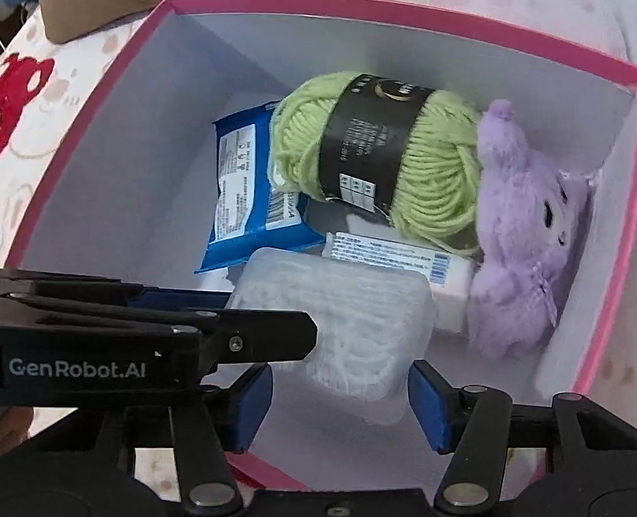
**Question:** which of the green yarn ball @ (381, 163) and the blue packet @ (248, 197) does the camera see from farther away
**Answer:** blue packet

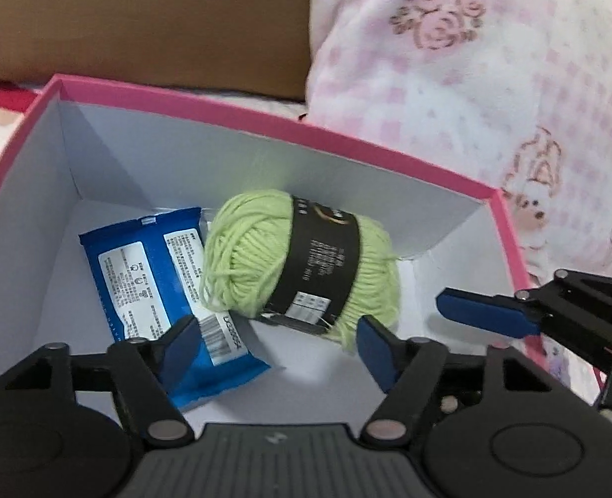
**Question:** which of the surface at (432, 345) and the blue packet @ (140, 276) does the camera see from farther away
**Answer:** blue packet @ (140, 276)

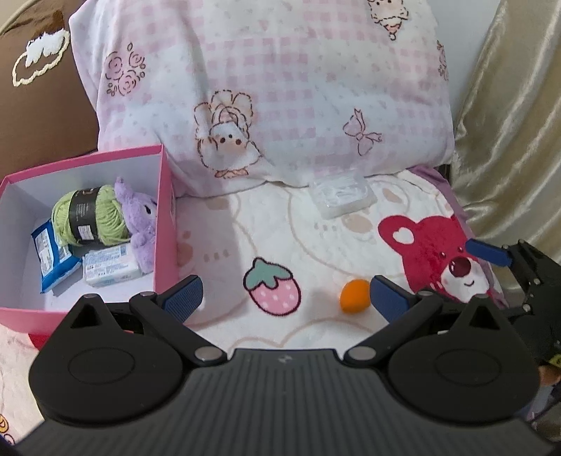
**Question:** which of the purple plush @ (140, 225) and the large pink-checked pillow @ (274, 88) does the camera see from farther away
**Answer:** large pink-checked pillow

